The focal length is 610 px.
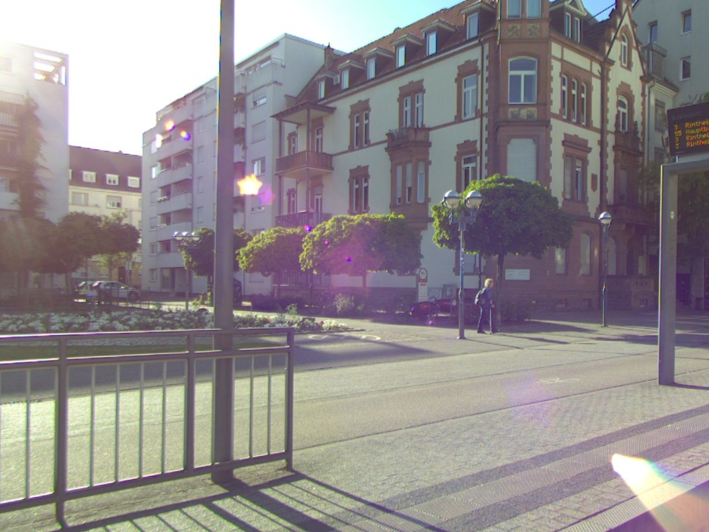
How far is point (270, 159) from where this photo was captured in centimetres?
4788

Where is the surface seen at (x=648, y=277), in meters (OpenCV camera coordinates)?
(16.04, 0.58, 32.08)

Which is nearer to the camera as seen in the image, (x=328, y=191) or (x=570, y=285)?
(x=570, y=285)

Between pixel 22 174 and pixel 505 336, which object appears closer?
pixel 505 336

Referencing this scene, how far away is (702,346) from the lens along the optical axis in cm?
1275

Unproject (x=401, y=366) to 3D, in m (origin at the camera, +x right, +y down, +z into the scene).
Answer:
(0.83, 1.69, 10.47)

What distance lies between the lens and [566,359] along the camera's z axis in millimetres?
10809

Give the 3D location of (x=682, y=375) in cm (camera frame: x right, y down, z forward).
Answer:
(460, 147, 817)

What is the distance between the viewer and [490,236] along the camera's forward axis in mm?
20493

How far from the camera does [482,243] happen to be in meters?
20.8

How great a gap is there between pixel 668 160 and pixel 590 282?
84.5 feet

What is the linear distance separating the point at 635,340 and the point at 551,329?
381 cm

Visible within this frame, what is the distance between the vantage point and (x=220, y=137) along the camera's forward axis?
3.97 meters

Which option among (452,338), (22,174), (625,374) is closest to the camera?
(625,374)

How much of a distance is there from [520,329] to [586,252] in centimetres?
1540

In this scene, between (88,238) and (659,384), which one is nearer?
(659,384)

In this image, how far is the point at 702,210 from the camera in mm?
30931

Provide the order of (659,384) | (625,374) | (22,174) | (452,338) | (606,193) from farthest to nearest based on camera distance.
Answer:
1. (22,174)
2. (606,193)
3. (452,338)
4. (625,374)
5. (659,384)

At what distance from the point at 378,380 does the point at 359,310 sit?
18.4 m

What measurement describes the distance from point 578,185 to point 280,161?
65.5 ft

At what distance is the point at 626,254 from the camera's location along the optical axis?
1333 inches

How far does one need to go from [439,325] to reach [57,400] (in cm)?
1342

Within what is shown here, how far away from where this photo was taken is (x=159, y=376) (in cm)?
980
